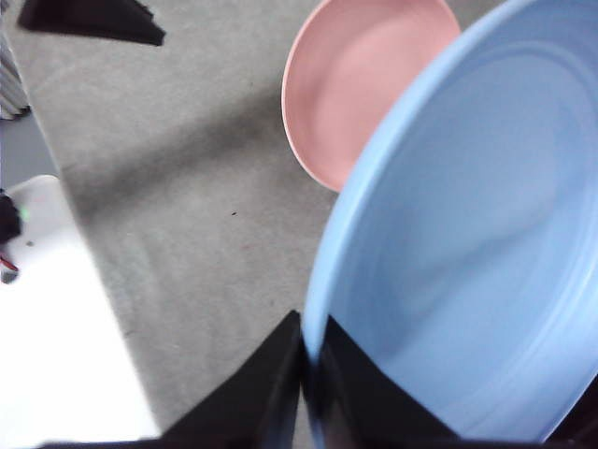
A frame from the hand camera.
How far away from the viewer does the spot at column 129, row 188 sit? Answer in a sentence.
The depth is 48.8 cm.
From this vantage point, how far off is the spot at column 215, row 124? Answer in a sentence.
The camera is 51.9 cm from the spot at column 215, row 124.
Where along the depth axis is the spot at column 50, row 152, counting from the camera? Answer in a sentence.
It's 51.4 cm away.
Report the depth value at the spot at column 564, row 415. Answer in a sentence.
I'd say 18.8 cm.
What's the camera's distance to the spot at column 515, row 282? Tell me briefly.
Around 17.5 cm.
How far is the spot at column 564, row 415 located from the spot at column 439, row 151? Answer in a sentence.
That's roughly 14.2 cm.
